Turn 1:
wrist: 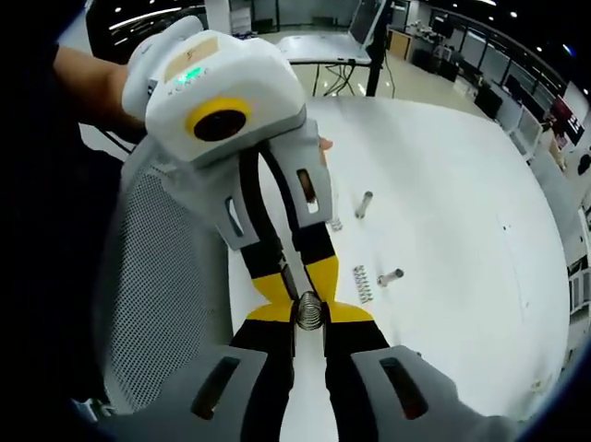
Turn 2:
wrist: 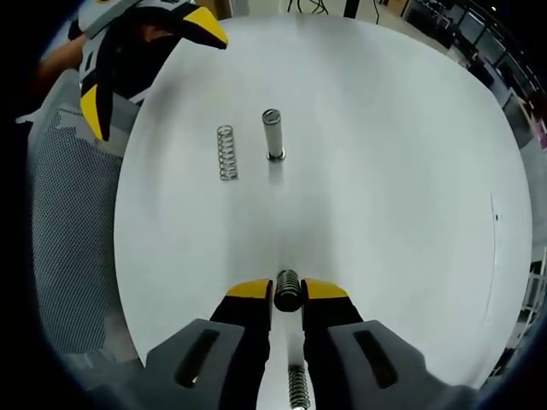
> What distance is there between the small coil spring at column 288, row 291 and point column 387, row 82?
It comes to 27.8 cm.
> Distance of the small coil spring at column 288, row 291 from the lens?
Its depth is about 9.7 cm.
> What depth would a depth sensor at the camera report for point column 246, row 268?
Estimated at 13.8 cm.
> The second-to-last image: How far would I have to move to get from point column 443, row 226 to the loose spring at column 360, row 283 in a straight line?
Roughly 19.0 cm in a straight line.
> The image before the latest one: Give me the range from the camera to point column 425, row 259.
Close to 26.1 cm.
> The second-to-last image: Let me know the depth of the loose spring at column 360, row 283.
The camera is 25.0 cm from the loose spring at column 360, row 283.
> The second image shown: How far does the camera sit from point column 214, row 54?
That's 20.1 cm.
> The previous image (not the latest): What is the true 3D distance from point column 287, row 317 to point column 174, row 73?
Straight line: 11.8 cm.
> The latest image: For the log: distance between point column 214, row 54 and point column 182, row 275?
About 30.7 cm, straight-line.
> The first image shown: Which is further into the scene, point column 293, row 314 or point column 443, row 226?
Point column 443, row 226 is farther.
